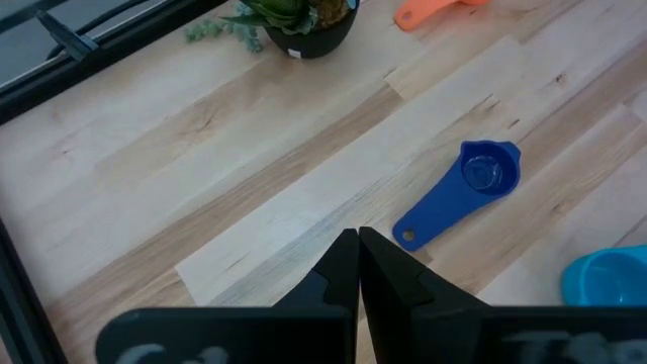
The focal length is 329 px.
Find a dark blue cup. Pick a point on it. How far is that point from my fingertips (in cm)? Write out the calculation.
Where the fingertips would meet: at (357, 243), depth ≈ 11.0 cm
Dark blue cup: at (460, 190), depth ≈ 28.4 cm
Ahead = object depth − fingertip depth = 28.4 − 11.0 = 17.4 cm
Right of the fingertips ≈ 10.6 cm
Down from the fingertips ≈ -1.5 cm
Straight-line distance = √(ahead² + right² + down²) = √(17.4² + 10.6² + (-1.5)²) = 20.4 cm
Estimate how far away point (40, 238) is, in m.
0.292
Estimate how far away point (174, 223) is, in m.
0.297
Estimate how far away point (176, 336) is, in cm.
3.6
